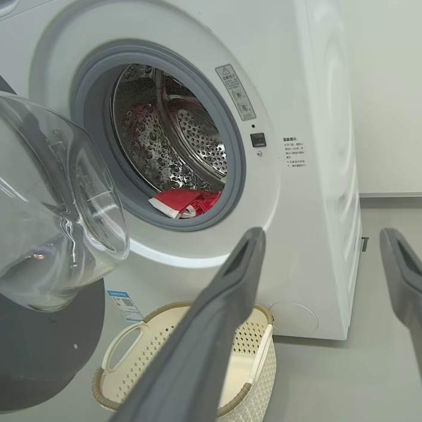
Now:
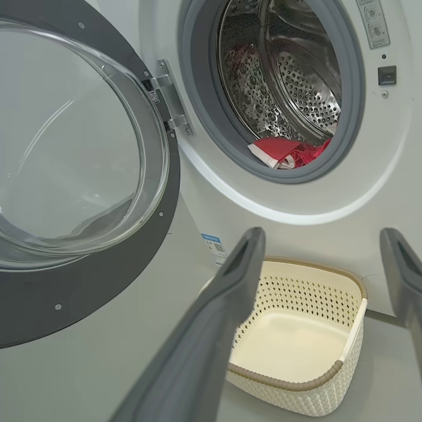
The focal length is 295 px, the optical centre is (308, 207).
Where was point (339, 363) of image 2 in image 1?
[247, 385]
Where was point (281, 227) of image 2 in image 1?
[188, 272]
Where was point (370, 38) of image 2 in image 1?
[240, 112]
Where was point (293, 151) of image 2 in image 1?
[193, 201]
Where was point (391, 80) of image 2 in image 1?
[262, 143]
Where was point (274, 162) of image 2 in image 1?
[175, 213]
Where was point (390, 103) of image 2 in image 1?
[264, 160]
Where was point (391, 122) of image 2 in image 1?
[268, 174]
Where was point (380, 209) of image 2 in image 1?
[272, 245]
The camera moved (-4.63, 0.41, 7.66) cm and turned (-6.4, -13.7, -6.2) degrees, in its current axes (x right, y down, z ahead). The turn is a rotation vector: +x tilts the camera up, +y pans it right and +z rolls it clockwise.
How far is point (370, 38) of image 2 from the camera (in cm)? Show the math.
Match in image 1: (240, 112)
Lens distortion: small
With the camera's turn undone = (240, 112) rotated by (6.4, 13.7, 6.2) degrees = (323, 73)
Parallax in x = 323 - 370 = -47 px
Pixels from centre = 323 - 308 = 15 px
Depth = (focal length · move right - pixels from centre · move ahead) / parallax = (295 · (-4.63) - 15 · 7.66) / (-47) = (-1365.85 - 114.9) / (-47) = -1480.75 / (-47) = 31.5 cm
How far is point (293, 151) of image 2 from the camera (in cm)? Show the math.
Match in image 1: (193, 201)
Lens distortion: small
With the camera's turn undone = (193, 201) rotated by (6.4, 13.7, 6.2) degrees = (271, 161)
Parallax in x = 271 - 293 = -22 px
Pixels from centre = 271 - 308 = -37 px
Depth = (focal length · move right - pixels from centre · move ahead) / parallax = (295 · (-4.63) - (-37) · 7.66) / (-22) = (-1365.85 - (-283.42)) / (-22) = -1082.43 / (-22) = 49.2 cm
